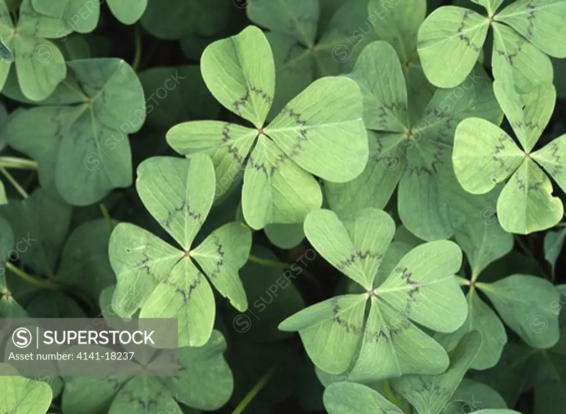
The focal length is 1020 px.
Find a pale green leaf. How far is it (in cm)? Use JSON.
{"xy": [324, 129], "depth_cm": 29.1}
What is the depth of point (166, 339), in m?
0.294
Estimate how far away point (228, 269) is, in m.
0.294
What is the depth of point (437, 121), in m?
0.307
